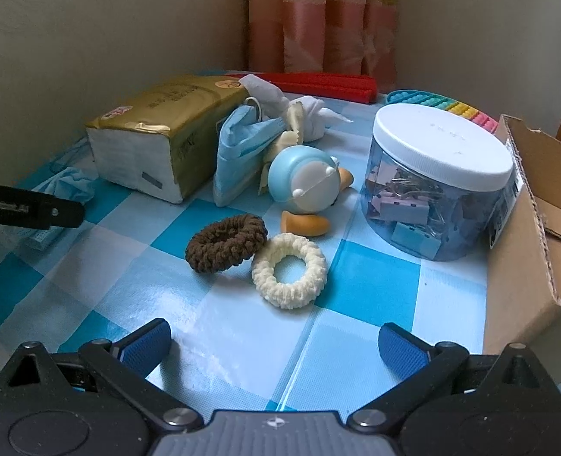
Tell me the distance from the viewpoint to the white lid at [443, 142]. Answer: 17.2 cm.
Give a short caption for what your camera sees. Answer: Hair ties and household items before a gripper
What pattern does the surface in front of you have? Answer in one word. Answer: Checked
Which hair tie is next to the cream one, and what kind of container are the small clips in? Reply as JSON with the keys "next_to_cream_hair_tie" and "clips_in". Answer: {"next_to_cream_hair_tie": "brown hair tie", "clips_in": "clear jar"}
